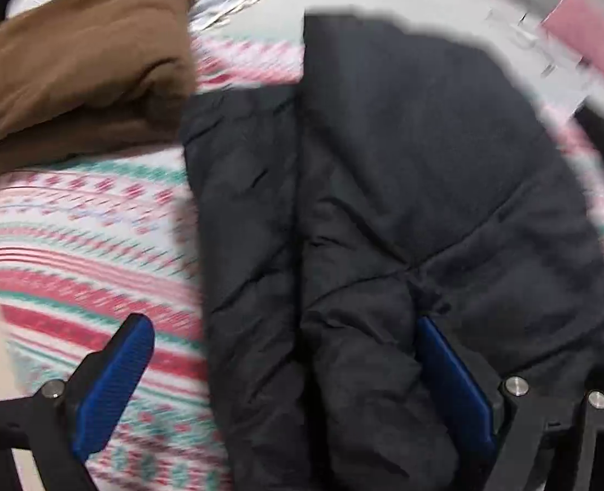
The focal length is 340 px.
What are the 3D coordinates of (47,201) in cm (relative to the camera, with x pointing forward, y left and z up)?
(22.2, 21.2, 3.4)

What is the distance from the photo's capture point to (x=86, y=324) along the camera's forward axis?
7.15 inches

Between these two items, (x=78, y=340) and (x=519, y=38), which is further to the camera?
(x=519, y=38)

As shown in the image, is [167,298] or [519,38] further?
[519,38]

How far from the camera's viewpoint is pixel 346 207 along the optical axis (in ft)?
0.477

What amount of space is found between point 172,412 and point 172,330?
52 mm

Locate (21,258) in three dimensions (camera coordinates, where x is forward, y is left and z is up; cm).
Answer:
(19.5, 21.7, -1.4)

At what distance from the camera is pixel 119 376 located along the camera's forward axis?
8.2cm

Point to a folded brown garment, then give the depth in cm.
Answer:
[76,68], 22.0 cm

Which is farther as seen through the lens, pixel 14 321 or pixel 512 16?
pixel 512 16

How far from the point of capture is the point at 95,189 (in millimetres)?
238

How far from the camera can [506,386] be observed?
0.071 metres

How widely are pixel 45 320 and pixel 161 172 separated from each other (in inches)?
6.06

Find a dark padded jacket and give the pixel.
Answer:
[378,210]

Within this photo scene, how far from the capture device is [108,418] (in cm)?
7.1

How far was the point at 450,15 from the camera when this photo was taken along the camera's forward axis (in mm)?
706

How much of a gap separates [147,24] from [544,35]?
4.699 ft

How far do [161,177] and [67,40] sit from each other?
0.212 metres

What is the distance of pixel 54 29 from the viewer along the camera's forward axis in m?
0.257
